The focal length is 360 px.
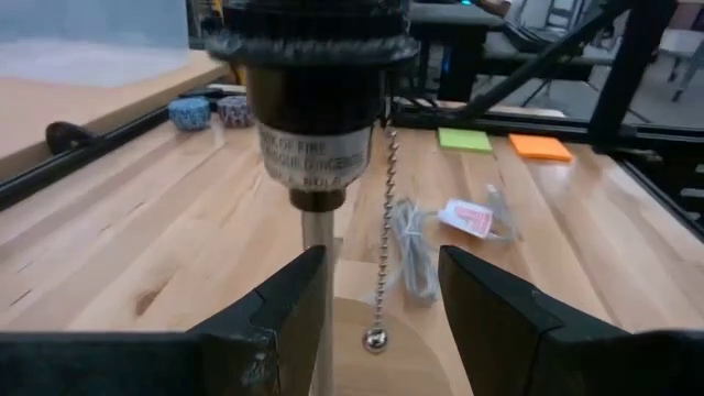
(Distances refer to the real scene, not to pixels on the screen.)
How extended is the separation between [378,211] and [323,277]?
28.2 cm

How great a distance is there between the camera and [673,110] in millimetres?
2489

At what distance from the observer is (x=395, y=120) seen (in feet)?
1.831

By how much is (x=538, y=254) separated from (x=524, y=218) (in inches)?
2.25

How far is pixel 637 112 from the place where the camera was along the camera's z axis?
2435 millimetres

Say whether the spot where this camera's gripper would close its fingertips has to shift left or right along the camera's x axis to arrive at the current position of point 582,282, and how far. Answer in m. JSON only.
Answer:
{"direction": "right", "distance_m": 0.178}

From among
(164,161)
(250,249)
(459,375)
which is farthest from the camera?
(164,161)

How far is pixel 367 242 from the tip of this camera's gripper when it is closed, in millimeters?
221

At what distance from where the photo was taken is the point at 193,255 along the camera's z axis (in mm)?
308

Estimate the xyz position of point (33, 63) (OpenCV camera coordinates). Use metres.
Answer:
(-0.614, -0.264, 0.674)

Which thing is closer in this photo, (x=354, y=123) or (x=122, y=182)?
(x=354, y=123)

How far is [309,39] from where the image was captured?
78 millimetres

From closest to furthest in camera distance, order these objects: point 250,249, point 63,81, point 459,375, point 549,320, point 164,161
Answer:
point 549,320 → point 459,375 → point 250,249 → point 164,161 → point 63,81

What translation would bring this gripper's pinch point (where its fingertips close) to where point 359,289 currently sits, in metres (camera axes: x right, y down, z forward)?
(-0.007, 0.050, 0.170)

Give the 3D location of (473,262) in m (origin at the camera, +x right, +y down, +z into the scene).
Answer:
(0.030, 0.015, 0.089)

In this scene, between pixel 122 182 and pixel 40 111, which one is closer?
pixel 122 182

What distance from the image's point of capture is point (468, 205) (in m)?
0.361

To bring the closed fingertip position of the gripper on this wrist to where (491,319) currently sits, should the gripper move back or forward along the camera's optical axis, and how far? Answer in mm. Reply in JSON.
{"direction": "back", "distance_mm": 35}

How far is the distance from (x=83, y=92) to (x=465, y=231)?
703 mm

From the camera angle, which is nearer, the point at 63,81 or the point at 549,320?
the point at 549,320

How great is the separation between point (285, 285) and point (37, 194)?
0.450m

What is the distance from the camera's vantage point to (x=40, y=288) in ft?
0.909

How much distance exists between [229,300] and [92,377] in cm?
24.9

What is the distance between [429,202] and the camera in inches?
15.13

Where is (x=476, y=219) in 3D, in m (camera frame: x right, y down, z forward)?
(0.116, 0.017, 0.340)

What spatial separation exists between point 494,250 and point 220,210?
0.270 meters

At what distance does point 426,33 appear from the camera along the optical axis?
0.852 meters
